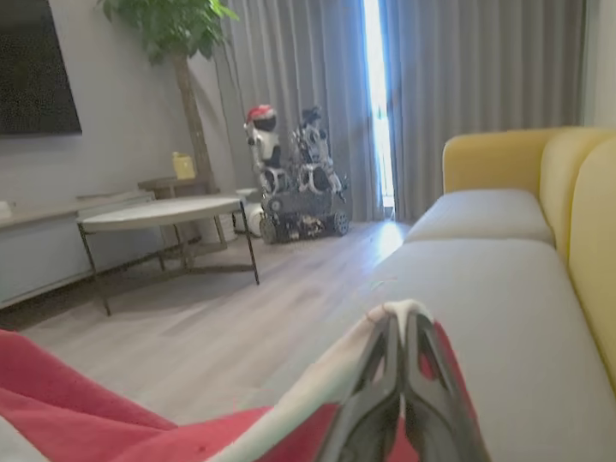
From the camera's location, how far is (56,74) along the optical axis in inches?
110.84

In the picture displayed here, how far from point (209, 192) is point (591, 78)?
280.0 cm

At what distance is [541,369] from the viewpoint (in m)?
0.58

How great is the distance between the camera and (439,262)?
1171mm

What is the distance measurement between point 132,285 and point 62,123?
990 millimetres

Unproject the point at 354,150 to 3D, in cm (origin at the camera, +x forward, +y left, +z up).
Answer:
(383.9, -41.4, 70.2)

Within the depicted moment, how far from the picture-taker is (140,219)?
2124 mm

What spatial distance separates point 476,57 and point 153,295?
2854 mm

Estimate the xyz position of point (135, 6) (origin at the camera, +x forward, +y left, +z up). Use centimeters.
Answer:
(330.0, 111.7, 148.0)

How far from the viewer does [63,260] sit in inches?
96.88

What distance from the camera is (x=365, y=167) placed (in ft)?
12.54

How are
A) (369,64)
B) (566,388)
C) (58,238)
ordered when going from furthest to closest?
(369,64) → (58,238) → (566,388)

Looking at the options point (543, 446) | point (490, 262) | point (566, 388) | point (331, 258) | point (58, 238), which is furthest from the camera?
point (331, 258)

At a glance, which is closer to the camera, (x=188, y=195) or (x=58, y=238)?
(x=58, y=238)

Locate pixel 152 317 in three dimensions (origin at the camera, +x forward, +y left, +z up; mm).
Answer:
(2165, 731, -421)

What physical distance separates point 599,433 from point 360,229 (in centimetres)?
317.9

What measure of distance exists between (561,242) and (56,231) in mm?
2391

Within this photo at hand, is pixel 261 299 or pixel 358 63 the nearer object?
pixel 261 299

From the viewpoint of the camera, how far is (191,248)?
11.277 feet

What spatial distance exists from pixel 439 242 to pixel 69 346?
1.61 m

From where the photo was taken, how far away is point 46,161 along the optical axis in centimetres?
278.5

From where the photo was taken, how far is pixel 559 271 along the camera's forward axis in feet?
3.31

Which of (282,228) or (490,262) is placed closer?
(490,262)
